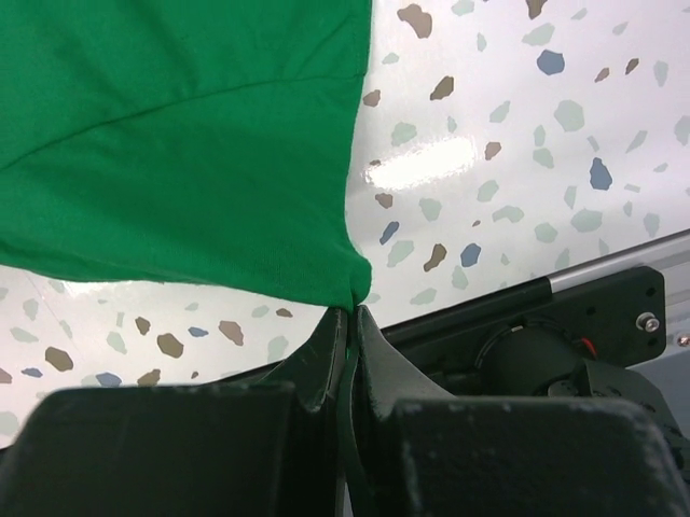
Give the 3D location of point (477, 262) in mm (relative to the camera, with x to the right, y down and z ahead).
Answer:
(77, -2, 266)

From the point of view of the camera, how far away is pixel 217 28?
20.4cm

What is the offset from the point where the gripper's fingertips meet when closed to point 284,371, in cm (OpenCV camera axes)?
(-1.3, 0.5, -6.0)

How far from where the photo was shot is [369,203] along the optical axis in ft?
0.809

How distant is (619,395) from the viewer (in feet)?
0.647

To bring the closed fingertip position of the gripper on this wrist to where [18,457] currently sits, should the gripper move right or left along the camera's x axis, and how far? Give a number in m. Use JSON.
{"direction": "left", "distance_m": 0.023}

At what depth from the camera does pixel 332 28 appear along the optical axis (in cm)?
20.9

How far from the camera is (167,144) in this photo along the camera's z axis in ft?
0.735

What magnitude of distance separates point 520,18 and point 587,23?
3.7 cm

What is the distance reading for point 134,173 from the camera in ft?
0.738

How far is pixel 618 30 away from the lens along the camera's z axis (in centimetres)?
22.2

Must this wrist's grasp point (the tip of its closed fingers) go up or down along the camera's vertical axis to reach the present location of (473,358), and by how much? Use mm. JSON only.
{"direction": "down", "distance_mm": 43}

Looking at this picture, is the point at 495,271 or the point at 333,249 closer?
the point at 333,249

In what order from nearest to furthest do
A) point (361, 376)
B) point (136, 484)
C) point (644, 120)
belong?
point (136, 484), point (361, 376), point (644, 120)

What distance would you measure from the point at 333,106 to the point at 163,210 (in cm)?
10.7

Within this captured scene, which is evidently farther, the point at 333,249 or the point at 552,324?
the point at 552,324

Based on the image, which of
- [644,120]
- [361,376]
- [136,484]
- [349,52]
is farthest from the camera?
[644,120]

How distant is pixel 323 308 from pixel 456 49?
0.165 m

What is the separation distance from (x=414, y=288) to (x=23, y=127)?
230mm

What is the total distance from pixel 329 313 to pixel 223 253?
0.402 feet

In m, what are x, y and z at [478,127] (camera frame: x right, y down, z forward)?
(0.069, -0.077, 0.235)

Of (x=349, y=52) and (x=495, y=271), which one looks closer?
(x=349, y=52)

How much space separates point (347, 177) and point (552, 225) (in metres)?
0.131

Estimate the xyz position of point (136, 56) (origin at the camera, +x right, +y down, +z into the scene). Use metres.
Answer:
(-0.107, -0.103, 0.207)

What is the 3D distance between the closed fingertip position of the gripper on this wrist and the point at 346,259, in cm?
10.2

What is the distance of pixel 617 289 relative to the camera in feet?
0.898

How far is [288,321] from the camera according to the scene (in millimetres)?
271
